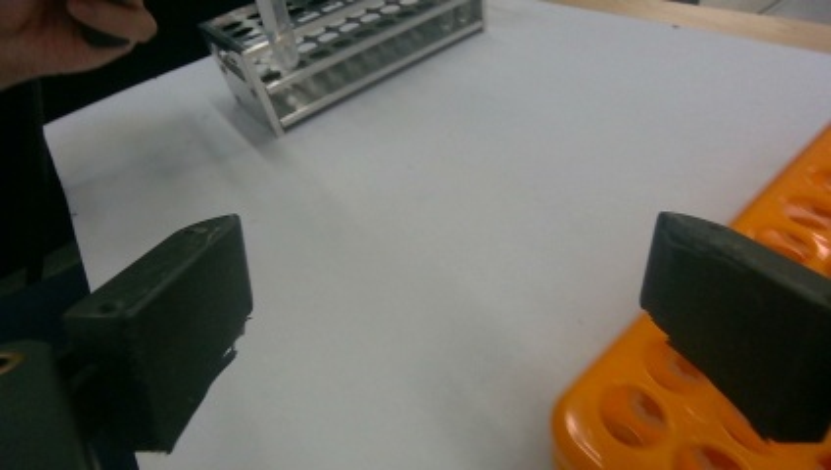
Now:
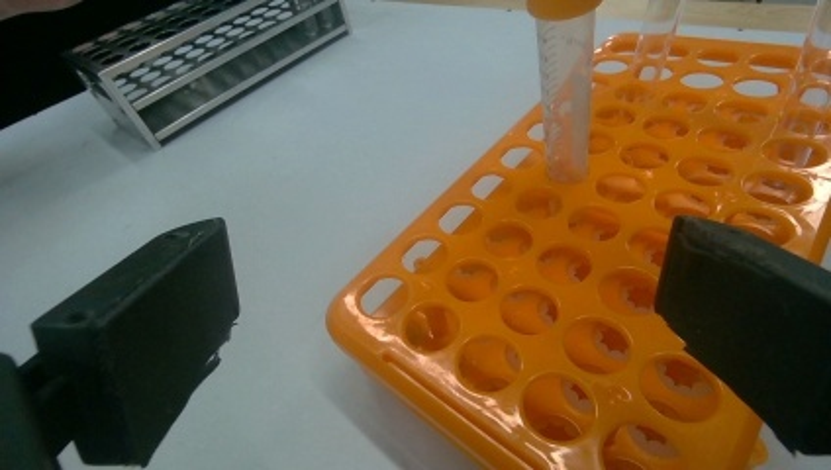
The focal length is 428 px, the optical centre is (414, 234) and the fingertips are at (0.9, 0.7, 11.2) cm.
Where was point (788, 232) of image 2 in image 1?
out of view
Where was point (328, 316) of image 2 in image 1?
[555, 421]
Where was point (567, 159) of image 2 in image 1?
out of view
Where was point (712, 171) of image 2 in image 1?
out of view
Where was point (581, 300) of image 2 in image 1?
out of view
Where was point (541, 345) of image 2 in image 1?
out of view
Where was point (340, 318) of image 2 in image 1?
[575, 430]
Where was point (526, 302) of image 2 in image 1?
out of view
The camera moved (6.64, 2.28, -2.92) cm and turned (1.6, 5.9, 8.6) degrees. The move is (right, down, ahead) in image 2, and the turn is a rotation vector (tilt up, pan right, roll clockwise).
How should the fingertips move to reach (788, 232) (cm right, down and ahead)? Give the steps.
Same point in image 1: out of view, so can't triangulate
Depth by eye ~ 13.7 cm
Right of the camera = (x - centre x) * depth / focal length = (788 - 414) * 13.7 / 428 = 12.0 cm
Down from the camera = (y - centre y) * depth / focal length = (232 - 234) * 13.7 / 428 = -0.1 cm
Offset = (right, down, depth) - fingertips = (12.0, -0.1, 13.7) - (0.9, 0.7, 11.2) = (11.1, -0.8, 2.5) cm
Between the fingers? no
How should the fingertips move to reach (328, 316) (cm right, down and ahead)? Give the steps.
Same point in image 1: (555, 421)
Lens distortion: small
Without the rotation = (555, 421) rotated by (-1.6, -5.9, -8.6) degrees = (535, 410)
Shift in x = 535 - 328 = 207 px
Pixels from centre = 535 - 414 = 121 px
Depth = (focal length * move right - pixels from centre * move ahead) / shift = (428 * 6.64 - 121 * (-2.92)) / 207 = (2841.92 - (-353.32)) / 207 = 3195.24 / 207 = 15.4 cm
Right of the camera = (x - centre x) * depth / focal length = (328 - 414) * 15.4 / 428 = -3.1 cm
Down from the camera = (y - centre y) * depth / focal length = (316 - 234) * 15.4 / 428 = 3.0 cm
Offset = (right, down, depth) - fingertips = (-3.1, 3.0, 15.4) - (0.9, 0.7, 11.2) = (-4.0, 2.3, 4.2) cm
Between the fingers? no
